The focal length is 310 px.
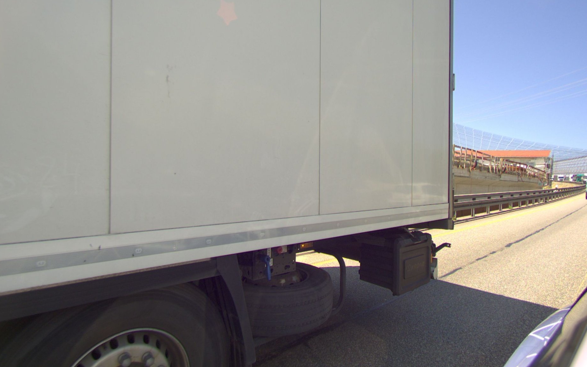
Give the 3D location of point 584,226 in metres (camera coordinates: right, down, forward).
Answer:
(9.69, 1.39, 10.68)

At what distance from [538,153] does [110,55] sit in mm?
91818

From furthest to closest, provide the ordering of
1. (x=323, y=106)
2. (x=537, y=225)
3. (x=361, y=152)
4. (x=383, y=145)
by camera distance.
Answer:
1. (x=537, y=225)
2. (x=383, y=145)
3. (x=361, y=152)
4. (x=323, y=106)

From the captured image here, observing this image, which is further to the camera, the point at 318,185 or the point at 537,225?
the point at 537,225

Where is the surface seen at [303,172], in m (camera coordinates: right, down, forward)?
(0.05, -0.06, 1.70)

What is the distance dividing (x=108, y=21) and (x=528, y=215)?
55.3ft

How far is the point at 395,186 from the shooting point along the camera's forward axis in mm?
2670

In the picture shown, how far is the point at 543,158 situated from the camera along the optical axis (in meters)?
71.7

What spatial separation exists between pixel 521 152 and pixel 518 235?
83463 millimetres

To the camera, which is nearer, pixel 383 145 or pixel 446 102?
pixel 383 145

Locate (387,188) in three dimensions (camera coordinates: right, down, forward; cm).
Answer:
(78, 4, 261)

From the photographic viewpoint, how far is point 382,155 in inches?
99.7

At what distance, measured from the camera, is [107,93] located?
1164 mm

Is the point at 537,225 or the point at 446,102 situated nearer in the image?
the point at 446,102

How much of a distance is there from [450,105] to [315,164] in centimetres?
232

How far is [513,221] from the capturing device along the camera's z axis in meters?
11.9

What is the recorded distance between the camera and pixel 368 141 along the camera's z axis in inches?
95.3

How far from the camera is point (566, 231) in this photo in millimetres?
9690

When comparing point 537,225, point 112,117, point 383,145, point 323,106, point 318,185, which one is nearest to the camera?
point 112,117

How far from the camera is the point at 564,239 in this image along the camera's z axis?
841 centimetres

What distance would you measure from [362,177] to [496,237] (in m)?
8.02

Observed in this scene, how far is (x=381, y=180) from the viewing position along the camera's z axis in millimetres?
2525

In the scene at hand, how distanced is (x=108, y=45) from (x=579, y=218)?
679 inches
